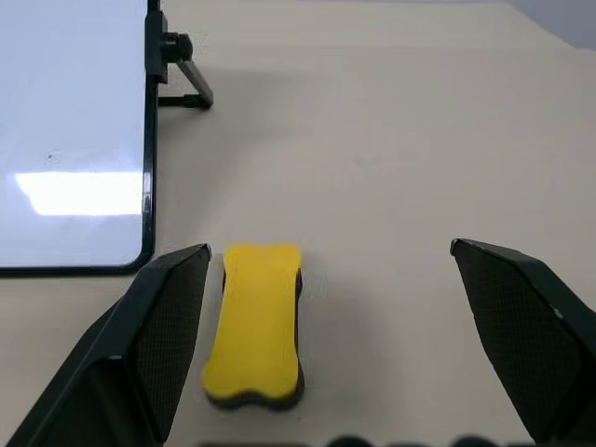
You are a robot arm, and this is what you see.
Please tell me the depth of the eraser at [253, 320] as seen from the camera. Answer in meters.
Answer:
0.139
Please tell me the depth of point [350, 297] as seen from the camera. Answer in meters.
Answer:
0.163
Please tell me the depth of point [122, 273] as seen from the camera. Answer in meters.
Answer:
0.160
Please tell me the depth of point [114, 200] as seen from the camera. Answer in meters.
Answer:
0.164
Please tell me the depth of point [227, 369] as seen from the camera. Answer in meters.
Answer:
0.127
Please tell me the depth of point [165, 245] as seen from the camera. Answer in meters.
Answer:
0.176
